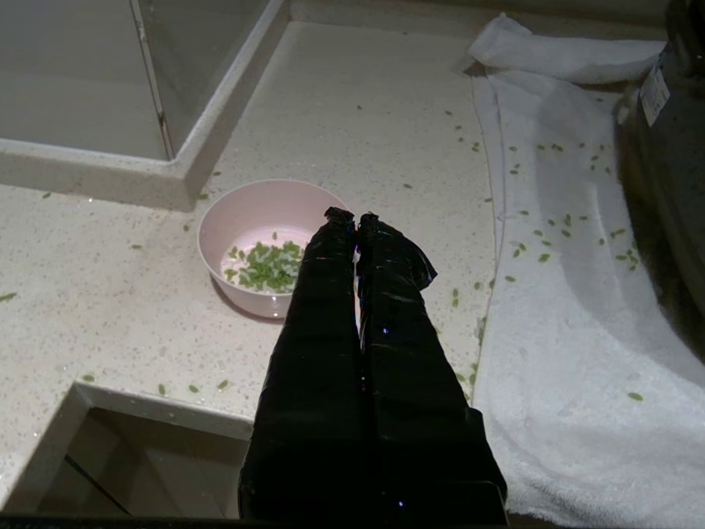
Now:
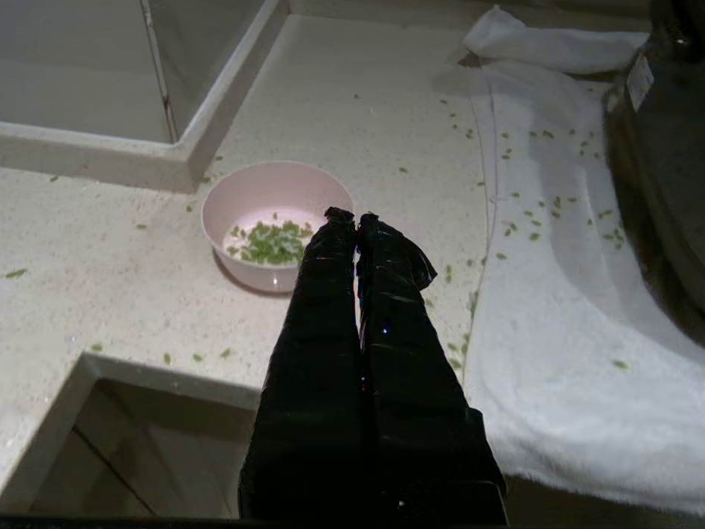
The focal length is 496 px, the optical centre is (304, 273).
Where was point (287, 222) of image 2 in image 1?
[287, 243]
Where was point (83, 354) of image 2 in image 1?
[74, 385]
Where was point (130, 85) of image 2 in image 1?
[124, 102]
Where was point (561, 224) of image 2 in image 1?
[572, 244]
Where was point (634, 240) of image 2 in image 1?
[648, 261]
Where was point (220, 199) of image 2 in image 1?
[218, 218]
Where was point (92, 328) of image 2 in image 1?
[84, 356]
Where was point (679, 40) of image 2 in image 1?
[699, 55]
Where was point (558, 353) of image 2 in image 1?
[570, 383]
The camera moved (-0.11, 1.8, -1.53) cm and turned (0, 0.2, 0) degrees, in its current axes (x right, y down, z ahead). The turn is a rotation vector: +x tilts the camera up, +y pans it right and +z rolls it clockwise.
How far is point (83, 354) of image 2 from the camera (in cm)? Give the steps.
Same point in image 1: (74, 385)
Lens distortion: small
With the camera's turn undone = (74, 385) rotated by (0, -0.2, 0) degrees = (72, 385)
Disparity in y = 385 − 354 = 31 px
Pixels from centre = 385 − 273 = 112 px
Depth = (focal length × move down − pixels from centre × move ahead) ÷ disparity = (496 × 1.8 − 112 × (-1.53)) ÷ 31 = (892.8 − (-171.36)) ÷ 31 = 1064.16 ÷ 31 = 34.3 cm
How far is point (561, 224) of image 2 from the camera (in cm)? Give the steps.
Same point in image 1: (572, 244)
Lens distortion: small
With the camera's turn undone = (572, 244) rotated by (0, -0.2, 0) degrees = (570, 244)
Disparity in y = 244 − 224 = 20 px
Pixels from centre = 244 − 273 = -29 px
Depth = (focal length × move down − pixels from centre × move ahead) ÷ disparity = (496 × 1.8 − (-29) × (-1.53)) ÷ 20 = (892.8 − 44.37) ÷ 20 = 848.43 ÷ 20 = 42.4 cm
